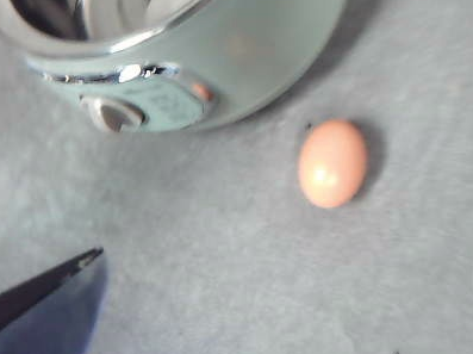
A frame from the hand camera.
the egg at [333, 155] width (real):
4.4 centimeters
the egg at [333, 155] depth from viewpoint:
33.9 centimeters
the pot at [134, 32] ↔ the egg at [333, 155] distance:
13.7 centimeters
sensor-to-pot at [134, 32] distance:
29.1 centimeters
